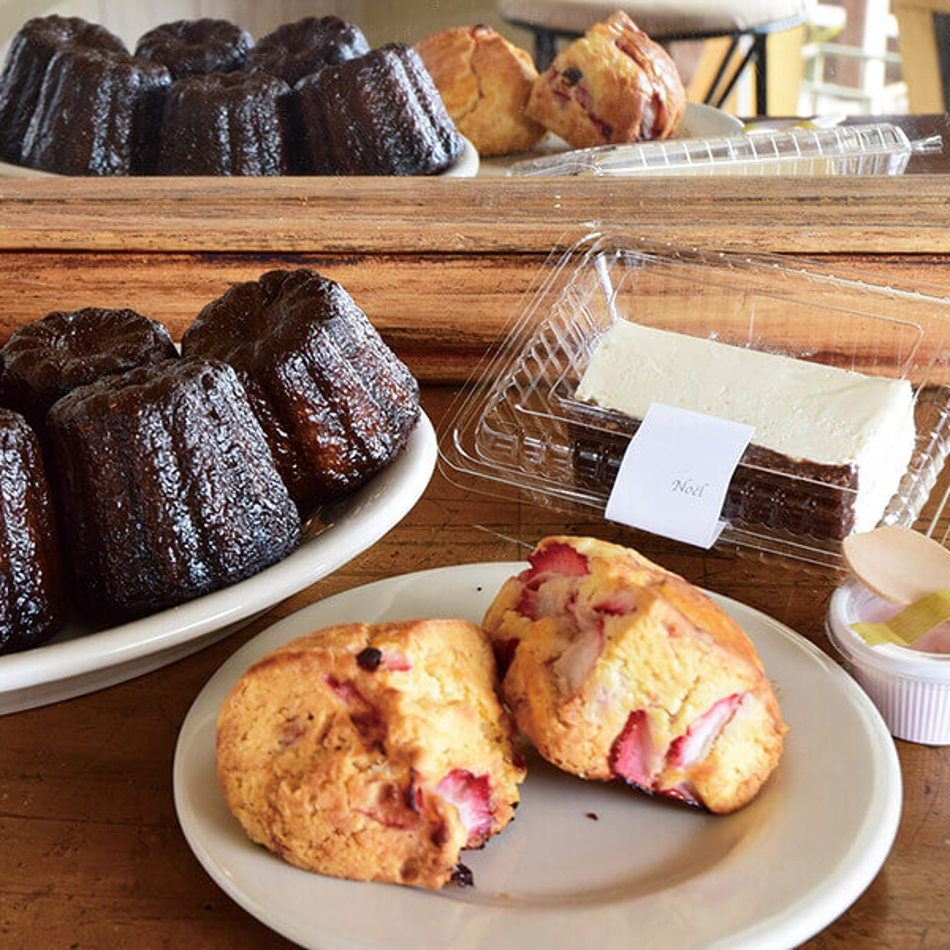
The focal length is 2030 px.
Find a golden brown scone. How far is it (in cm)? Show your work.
Position in the image: (371, 751)
Opposite edges: (216, 757), (510, 744)
Apparent size = √((510 - 216)² + (757 - 744)²) = 294 px
Actual size ≈ 6.4 cm
Distance from the camera = focal length · actual size / apparent size = 2030 · 6.4 / 294 = 44.2 cm
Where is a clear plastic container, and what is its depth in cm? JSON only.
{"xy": [749, 314], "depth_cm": 60.8}
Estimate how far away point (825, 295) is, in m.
0.601
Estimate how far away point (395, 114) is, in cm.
65.5
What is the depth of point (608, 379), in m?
0.562
